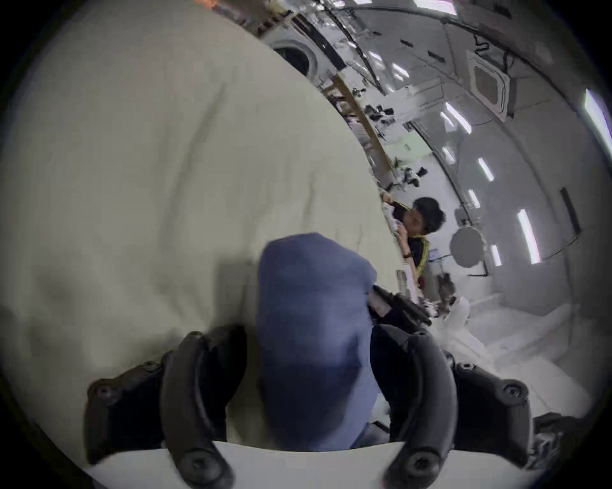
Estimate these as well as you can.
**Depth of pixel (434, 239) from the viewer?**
About 6.708 m.

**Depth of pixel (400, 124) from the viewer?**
About 5.167 m.

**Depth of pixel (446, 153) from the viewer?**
About 6.307 m.

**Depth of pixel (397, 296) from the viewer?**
About 0.220 m.

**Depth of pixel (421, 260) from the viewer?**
About 0.978 m.

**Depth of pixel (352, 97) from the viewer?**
About 1.153 m.

